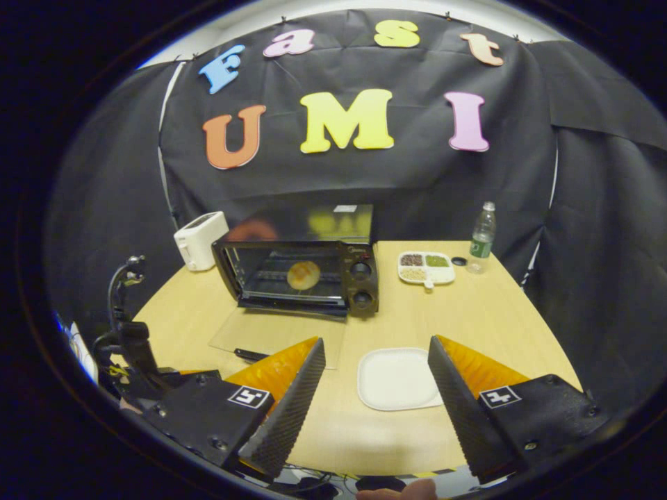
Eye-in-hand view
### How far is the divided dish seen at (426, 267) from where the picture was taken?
roughly 577 mm

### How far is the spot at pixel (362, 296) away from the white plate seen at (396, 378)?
roughly 201 mm

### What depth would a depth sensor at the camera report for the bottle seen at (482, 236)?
roughly 488 mm

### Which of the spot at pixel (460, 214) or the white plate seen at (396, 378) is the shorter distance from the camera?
the white plate seen at (396, 378)

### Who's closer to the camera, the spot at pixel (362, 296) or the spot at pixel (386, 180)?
the spot at pixel (362, 296)

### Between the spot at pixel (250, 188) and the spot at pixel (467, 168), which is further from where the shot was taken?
the spot at pixel (250, 188)

